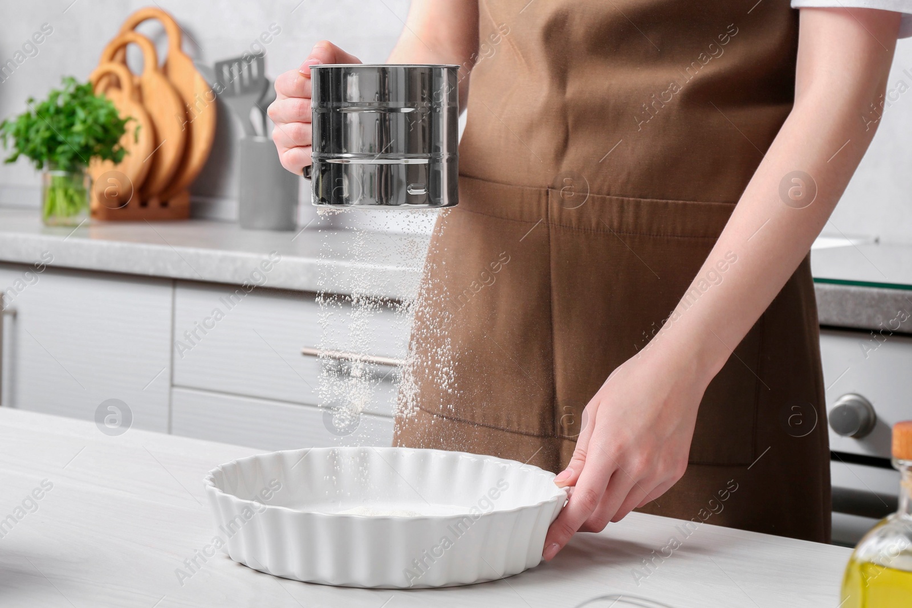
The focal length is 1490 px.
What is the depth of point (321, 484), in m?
1.03
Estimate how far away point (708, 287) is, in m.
1.08
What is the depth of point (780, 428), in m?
1.25
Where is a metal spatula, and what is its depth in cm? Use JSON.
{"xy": [241, 86], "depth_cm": 237.9}
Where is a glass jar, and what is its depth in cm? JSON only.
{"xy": [65, 197], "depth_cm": 233.4}
